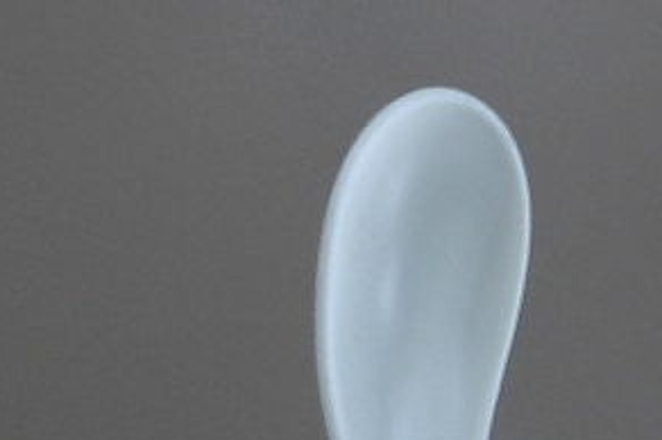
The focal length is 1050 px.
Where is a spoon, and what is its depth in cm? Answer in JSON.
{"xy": [427, 223], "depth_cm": 17.9}
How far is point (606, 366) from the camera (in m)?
0.36
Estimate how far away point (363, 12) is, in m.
0.37
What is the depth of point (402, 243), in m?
0.18
